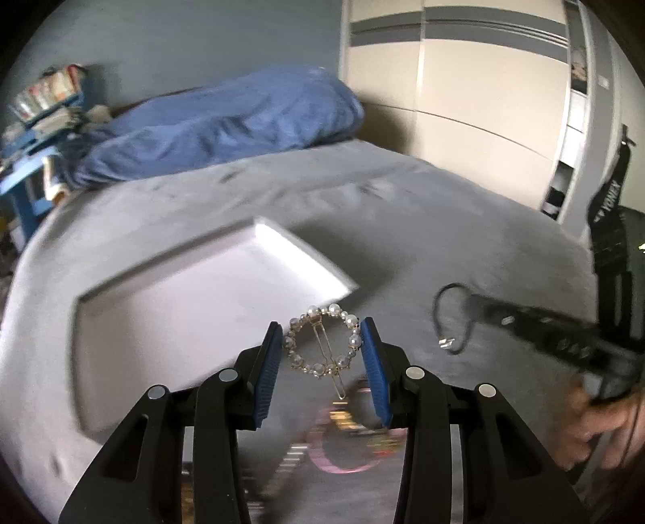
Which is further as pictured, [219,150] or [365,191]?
[219,150]

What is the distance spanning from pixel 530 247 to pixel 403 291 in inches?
13.07

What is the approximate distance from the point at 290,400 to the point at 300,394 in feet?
0.03

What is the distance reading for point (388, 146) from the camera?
1549 mm

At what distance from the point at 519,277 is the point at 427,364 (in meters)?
0.24

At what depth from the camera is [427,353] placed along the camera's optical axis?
211 millimetres

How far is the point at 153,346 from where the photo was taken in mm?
200

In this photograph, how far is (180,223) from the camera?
0.40 meters

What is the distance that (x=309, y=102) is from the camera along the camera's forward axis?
842 mm

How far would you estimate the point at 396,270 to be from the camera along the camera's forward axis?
0.31 metres

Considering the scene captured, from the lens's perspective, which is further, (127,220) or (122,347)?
(127,220)

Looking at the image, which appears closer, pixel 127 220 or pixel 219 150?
pixel 127 220

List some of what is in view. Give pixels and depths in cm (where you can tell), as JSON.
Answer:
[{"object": "pearl hair clip", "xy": [321, 343]}, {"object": "white tray", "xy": [161, 306], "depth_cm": 24.1}, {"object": "black cord", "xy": [452, 319]}]

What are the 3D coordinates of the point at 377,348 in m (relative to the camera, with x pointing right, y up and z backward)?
(0.022, -0.034, -0.097)

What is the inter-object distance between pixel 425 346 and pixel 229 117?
3.329 ft

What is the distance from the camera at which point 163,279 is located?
0.897ft

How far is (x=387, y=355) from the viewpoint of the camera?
91 mm

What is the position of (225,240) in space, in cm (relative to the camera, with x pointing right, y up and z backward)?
(-13.1, 3.5, -31.8)
